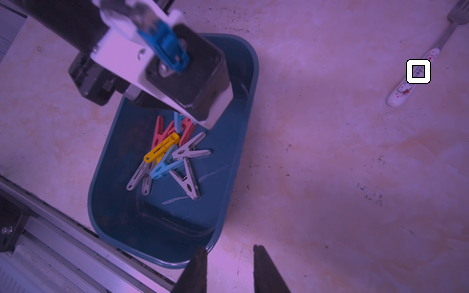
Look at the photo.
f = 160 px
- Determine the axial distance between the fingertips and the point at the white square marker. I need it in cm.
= 14.6
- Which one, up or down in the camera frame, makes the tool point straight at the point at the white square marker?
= up
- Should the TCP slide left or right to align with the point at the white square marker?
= right
